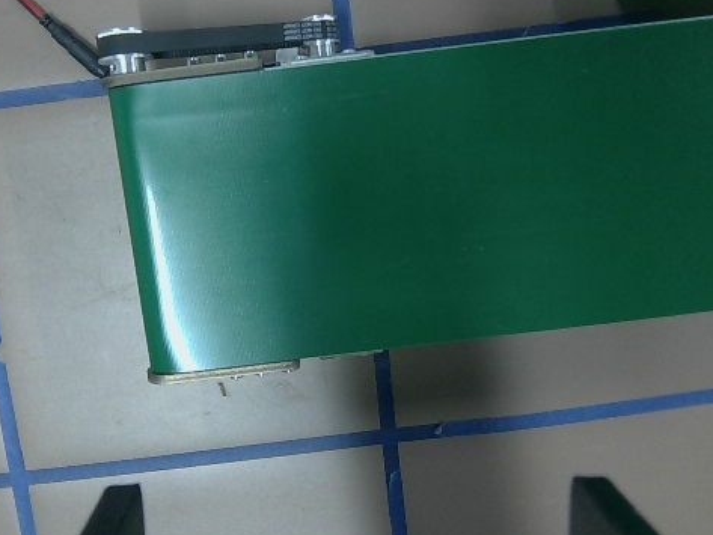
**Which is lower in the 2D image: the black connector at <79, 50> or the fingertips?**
The fingertips are lower in the 2D image.

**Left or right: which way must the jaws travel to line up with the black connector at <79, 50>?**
That's left.

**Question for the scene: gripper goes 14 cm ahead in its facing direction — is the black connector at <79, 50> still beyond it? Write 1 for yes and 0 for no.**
1

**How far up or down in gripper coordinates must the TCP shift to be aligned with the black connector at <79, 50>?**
It's 14.2 cm up.

